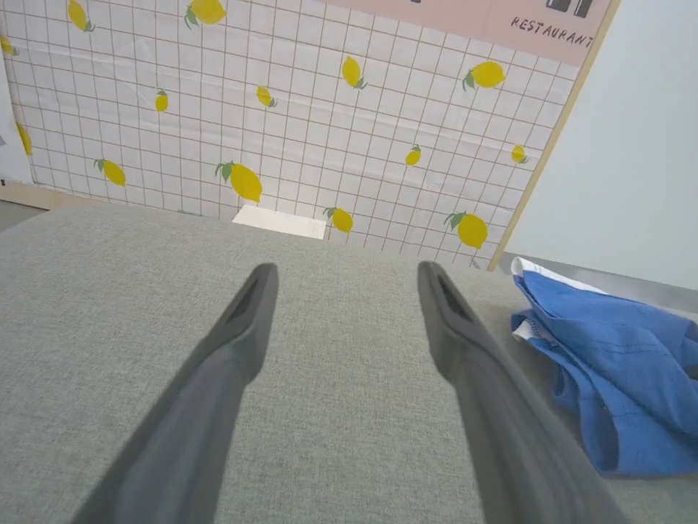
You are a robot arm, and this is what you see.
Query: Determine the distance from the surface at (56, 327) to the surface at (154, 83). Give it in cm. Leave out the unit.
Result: 72
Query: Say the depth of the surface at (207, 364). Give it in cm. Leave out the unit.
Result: 7
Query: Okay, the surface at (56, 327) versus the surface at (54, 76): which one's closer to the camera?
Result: surface at (56, 327)
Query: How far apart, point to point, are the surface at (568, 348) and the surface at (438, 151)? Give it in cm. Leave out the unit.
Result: 64
